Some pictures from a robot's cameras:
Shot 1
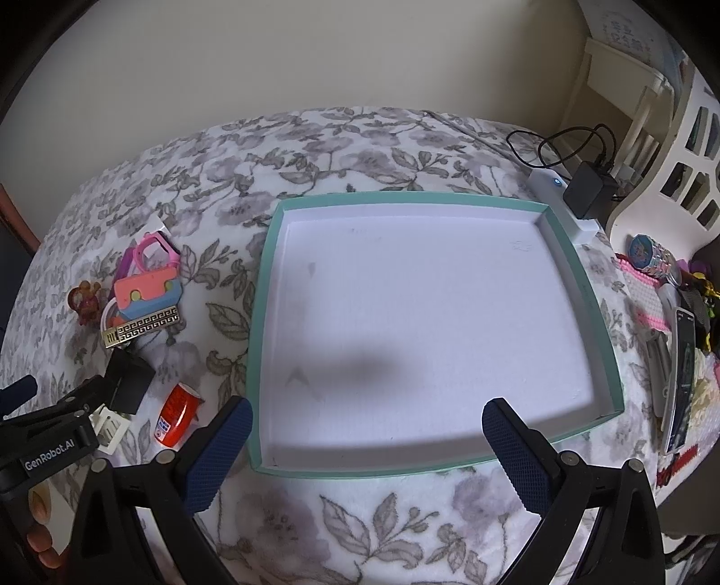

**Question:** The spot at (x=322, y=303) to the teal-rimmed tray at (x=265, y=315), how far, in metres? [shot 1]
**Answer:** About 0.047 m

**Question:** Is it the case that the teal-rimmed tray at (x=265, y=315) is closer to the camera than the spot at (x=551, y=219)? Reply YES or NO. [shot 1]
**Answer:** YES

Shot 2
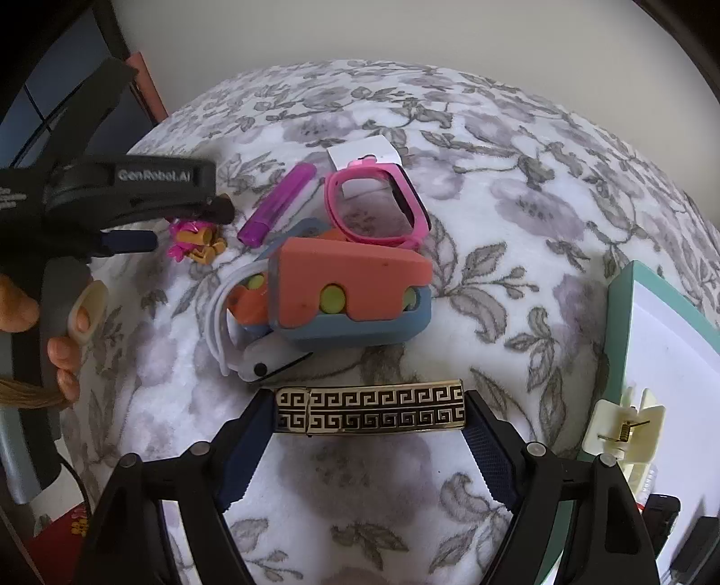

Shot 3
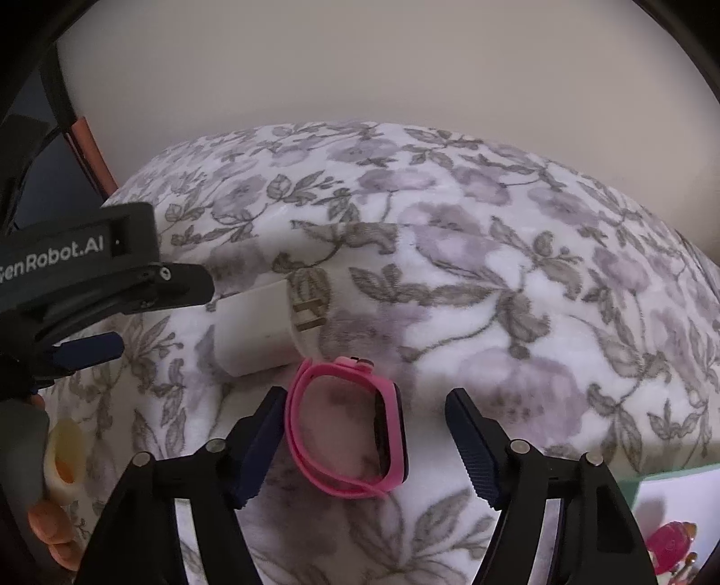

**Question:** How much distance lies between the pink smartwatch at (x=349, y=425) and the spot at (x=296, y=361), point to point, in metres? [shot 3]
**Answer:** About 0.041 m

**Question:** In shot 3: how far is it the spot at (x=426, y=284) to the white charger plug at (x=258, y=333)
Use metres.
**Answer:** About 0.094 m

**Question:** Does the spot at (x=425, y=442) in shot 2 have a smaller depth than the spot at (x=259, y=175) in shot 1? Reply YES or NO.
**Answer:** YES

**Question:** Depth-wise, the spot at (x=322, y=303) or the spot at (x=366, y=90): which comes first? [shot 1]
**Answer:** The spot at (x=322, y=303)

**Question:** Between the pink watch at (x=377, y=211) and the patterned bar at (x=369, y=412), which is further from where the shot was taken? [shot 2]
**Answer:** The pink watch

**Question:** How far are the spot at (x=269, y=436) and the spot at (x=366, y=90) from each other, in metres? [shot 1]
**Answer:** About 0.549 m

